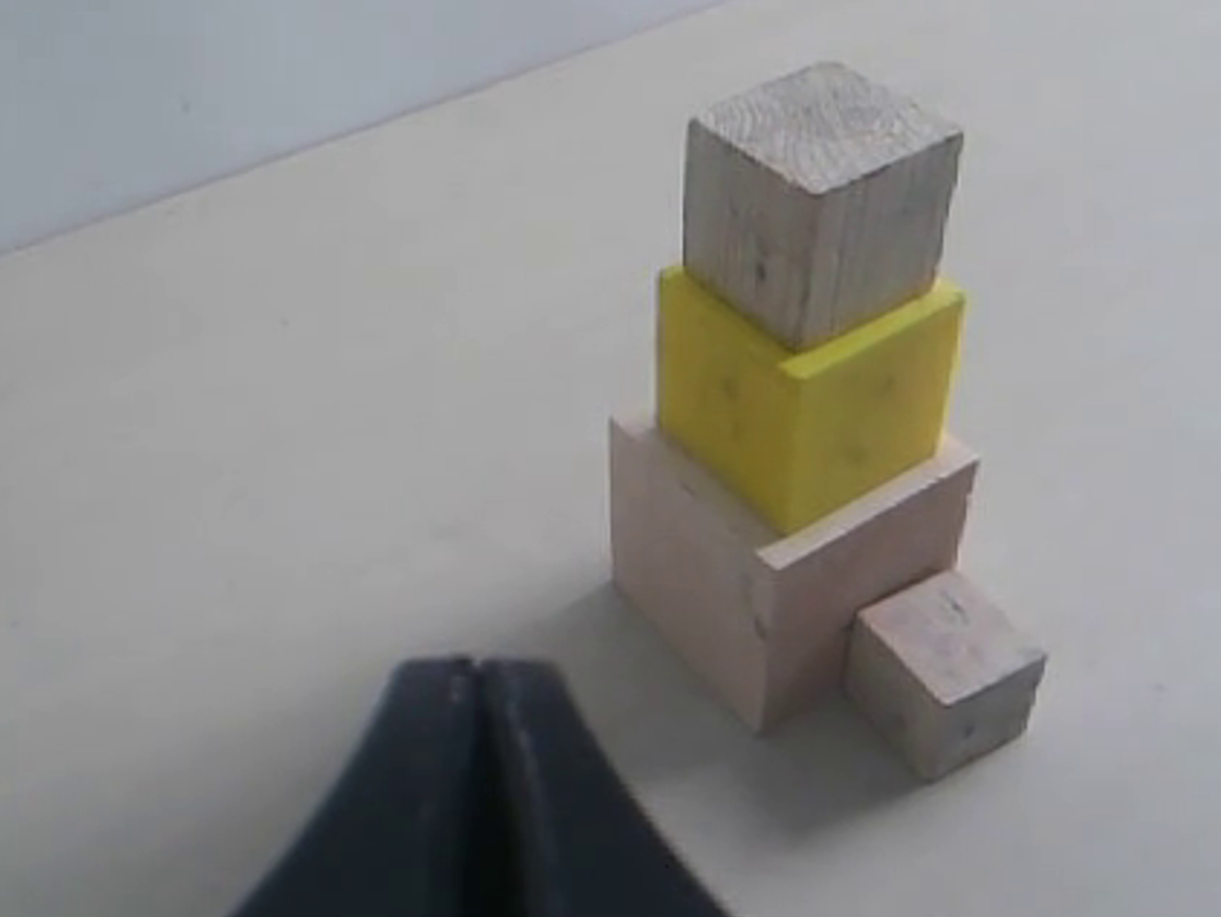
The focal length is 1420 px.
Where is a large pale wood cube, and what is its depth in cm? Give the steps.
Location: (817, 175)
Edges: (790, 348), (837, 65)
Size in pixels = √((837 − 790)² + (348 − 65)²) = 287 px
True size ≈ 7.0 cm
Distance = focal length × true size / size in pixels = 1420 × 7.0 / 287 = 34.6 cm
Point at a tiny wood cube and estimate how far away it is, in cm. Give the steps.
Location: (947, 675)
Edges: (883, 602), (1005, 741)
Size in pixels = √((1005 − 883)² + (741 − 602)²) = 185 px
True size ≈ 5.1 cm
Distance = focal length × true size / size in pixels = 1420 × 5.1 / 185 = 39.1 cm
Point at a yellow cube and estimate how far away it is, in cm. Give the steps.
Location: (811, 429)
Edges: (657, 396), (943, 412)
Size in pixels = √((943 − 657)² + (412 − 396)²) = 286 px
True size ≈ 7.5 cm
Distance = focal length × true size / size in pixels = 1420 × 7.5 / 286 = 37.2 cm
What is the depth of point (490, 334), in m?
0.562
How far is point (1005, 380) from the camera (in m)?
0.524
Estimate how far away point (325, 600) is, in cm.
46.5
